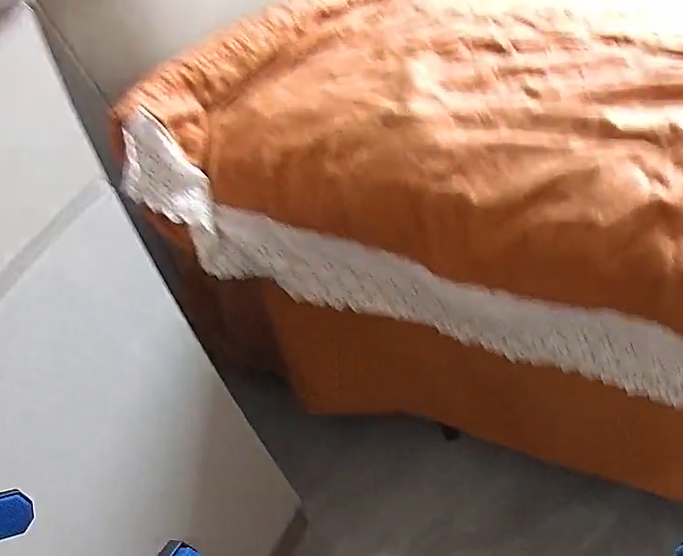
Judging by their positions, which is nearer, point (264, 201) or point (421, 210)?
point (421, 210)

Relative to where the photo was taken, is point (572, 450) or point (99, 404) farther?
point (572, 450)

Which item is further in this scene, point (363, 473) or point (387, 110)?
point (363, 473)

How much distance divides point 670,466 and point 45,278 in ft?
2.080

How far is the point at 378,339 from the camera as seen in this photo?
0.656 metres

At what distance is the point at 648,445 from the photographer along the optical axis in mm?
533

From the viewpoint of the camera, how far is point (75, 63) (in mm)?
600

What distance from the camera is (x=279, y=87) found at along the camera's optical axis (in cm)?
68.2

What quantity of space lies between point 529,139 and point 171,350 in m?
0.375

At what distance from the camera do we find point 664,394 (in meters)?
0.453

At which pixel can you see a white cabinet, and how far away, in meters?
[0,336], 0.349 meters

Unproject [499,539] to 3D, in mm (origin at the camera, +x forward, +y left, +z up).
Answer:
(723, -217, -363)

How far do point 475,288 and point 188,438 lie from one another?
0.310 m

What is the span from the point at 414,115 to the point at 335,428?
566 mm

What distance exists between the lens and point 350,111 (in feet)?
1.920

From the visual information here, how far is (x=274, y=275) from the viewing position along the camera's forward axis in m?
0.616

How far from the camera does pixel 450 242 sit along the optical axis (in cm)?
49.1

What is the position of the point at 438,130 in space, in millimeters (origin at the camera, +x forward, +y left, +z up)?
(528, -86, 141)
